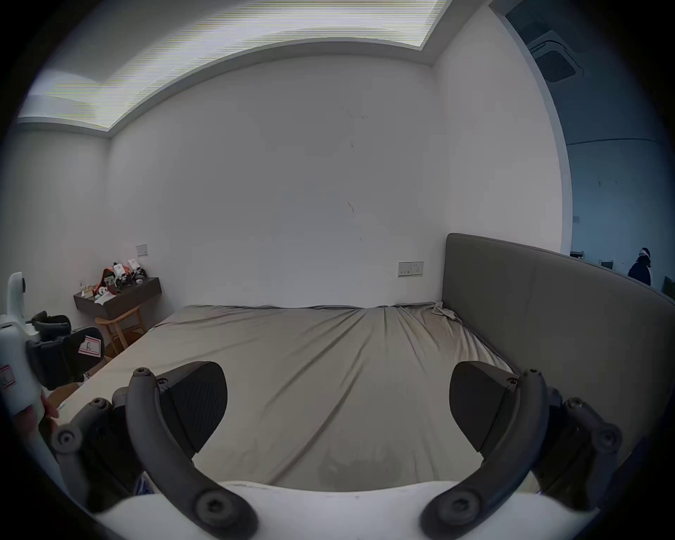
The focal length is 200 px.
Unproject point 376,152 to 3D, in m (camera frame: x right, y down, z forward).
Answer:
(0.245, -0.731, 1.090)

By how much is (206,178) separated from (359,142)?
1049 millimetres

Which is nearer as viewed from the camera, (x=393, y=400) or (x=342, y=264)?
(x=393, y=400)

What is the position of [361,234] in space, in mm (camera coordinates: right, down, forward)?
(152, -225, 1218)

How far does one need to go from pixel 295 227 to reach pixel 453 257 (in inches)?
39.74

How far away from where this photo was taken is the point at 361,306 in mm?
1338

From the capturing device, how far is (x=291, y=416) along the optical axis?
20.18 inches

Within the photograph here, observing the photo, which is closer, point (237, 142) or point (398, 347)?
point (398, 347)

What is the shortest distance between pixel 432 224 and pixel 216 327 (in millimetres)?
1514

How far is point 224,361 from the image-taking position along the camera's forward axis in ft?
2.441

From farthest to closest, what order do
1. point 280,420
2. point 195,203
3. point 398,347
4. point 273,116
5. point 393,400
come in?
1. point 195,203
2. point 273,116
3. point 398,347
4. point 393,400
5. point 280,420

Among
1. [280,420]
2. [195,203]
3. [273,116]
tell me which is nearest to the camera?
[280,420]

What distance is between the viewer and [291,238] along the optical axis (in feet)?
3.985

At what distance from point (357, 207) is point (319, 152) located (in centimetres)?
42.1

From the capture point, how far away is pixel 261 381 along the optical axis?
0.659 m

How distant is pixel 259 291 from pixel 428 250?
117.4 centimetres

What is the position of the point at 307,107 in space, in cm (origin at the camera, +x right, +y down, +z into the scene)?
(-18.9, -104.4, 99.8)

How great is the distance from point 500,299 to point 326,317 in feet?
3.115

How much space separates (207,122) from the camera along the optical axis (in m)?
0.975

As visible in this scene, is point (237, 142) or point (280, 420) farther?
point (237, 142)

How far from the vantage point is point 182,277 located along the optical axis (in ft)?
4.146

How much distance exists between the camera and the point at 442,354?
772 millimetres

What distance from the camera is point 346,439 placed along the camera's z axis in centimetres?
43.1
